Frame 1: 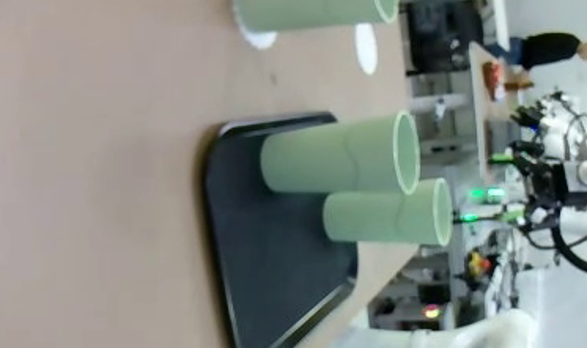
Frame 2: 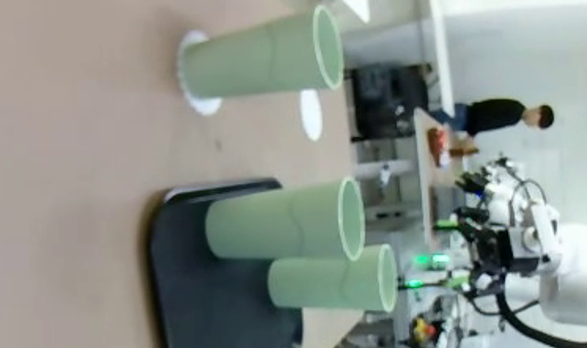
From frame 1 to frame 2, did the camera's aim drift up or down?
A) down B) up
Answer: B)
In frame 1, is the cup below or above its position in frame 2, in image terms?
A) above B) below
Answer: A)
